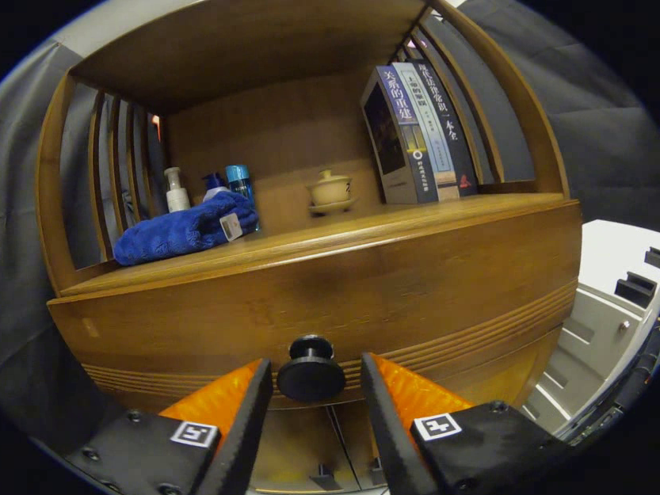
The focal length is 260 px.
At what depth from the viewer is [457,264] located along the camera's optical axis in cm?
15.8

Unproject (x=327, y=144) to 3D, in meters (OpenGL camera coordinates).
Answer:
(-0.002, 0.264, -0.539)

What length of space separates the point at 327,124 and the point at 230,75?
0.861 ft

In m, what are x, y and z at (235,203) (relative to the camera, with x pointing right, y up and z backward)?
(-0.148, 0.082, -0.388)

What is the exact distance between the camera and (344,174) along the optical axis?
0.550 meters

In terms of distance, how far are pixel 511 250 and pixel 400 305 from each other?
100 mm

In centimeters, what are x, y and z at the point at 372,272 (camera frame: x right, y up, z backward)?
(2.6, -1.7, -15.5)

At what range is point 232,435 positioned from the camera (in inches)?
2.53

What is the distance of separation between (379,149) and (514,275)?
329mm

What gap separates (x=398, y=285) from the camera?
6.18 inches

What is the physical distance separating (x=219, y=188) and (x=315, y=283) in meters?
0.425

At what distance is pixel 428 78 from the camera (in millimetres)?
295

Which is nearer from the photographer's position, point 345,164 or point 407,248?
point 407,248

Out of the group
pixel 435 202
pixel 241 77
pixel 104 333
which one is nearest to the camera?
pixel 104 333

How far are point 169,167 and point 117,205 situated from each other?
0.840 feet

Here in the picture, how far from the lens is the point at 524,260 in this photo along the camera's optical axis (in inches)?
6.41

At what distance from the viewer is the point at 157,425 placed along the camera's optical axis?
0.179ft

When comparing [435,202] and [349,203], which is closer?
[435,202]

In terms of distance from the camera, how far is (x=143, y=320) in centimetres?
15.0

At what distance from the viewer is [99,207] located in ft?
0.857

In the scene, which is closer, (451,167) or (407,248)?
(407,248)

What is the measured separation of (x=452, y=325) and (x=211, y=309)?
166 millimetres

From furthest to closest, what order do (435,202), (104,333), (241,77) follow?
(241,77) > (435,202) > (104,333)
